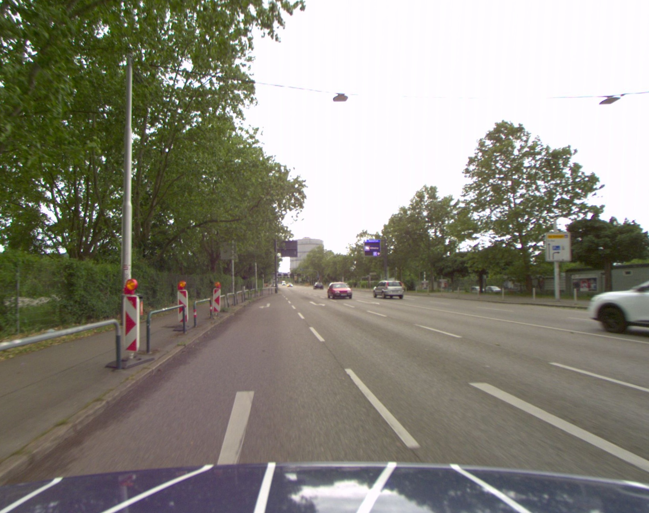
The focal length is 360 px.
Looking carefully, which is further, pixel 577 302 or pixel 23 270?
pixel 577 302

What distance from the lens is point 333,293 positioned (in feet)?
104

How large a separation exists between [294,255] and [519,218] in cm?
2919

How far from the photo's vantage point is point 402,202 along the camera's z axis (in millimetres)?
50428

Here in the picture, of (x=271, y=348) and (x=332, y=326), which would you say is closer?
(x=271, y=348)

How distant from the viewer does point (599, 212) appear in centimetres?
2546

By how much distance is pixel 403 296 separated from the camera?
29171 mm

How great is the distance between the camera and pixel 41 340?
8258 mm

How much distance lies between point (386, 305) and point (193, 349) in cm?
1570

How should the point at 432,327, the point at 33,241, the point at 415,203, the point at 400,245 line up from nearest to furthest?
1. the point at 432,327
2. the point at 33,241
3. the point at 415,203
4. the point at 400,245

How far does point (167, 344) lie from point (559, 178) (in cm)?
3045

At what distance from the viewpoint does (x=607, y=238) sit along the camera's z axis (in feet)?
81.5

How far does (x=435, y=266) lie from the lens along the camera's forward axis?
4672 cm

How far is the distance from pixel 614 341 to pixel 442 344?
14.0 ft

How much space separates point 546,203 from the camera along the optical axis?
94.8 ft

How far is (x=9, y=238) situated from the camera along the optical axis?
23.4m

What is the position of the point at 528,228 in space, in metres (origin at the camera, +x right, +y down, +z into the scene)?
(16.29, -2.09, 32.27)

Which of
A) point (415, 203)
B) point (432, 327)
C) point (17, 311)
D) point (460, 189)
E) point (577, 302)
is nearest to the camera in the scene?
point (17, 311)

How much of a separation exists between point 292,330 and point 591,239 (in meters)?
21.9

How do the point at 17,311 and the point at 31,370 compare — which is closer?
the point at 31,370

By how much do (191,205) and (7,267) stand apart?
1339 cm

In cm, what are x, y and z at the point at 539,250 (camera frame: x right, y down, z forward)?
(1870, -30, 3520)

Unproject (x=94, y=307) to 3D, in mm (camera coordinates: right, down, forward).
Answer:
(-7904, 1727, 11110)
